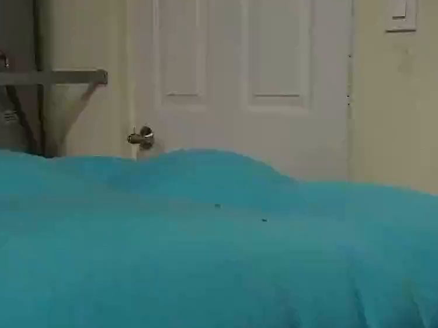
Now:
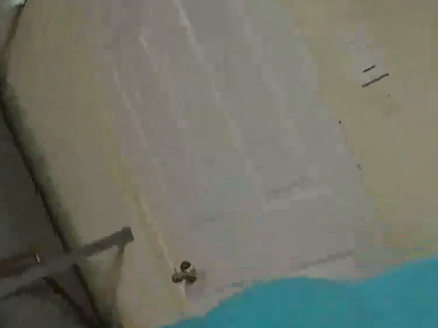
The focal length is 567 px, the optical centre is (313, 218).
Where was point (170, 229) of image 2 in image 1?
[145, 89]
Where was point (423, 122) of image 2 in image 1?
[426, 90]
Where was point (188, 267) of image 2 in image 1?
[147, 133]
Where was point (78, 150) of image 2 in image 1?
out of view
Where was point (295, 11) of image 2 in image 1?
out of view
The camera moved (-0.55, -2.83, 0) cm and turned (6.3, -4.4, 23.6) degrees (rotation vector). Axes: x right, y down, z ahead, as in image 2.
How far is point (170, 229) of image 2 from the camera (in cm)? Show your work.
Same point in image 1: (145, 89)
Lens distortion: small
Without the rotation = (145, 89) rotated by (-6.3, 4.4, -23.6) degrees = (168, 220)
Disparity in y = 220 - 229 = -9 px, too small to triangulate
Depth ≈ 170.2 cm
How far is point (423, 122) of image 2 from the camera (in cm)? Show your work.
Same point in image 1: (426, 90)
Lens distortion: small
Without the rotation = (426, 90) rotated by (-6.3, 4.4, -23.6) degrees = (420, 108)
Disparity in y = 108 - 122 = -14 px
Pixels from centre = 108 - 218 = -110 px
Depth = (focal length * move down - pixels from centre * move ahead) / disparity = (567 * (-2.83) - (-110) * 0) / (-14) = (-1604.61 - 0) / (-14) = -1604.61 / (-14) = 114.6 cm
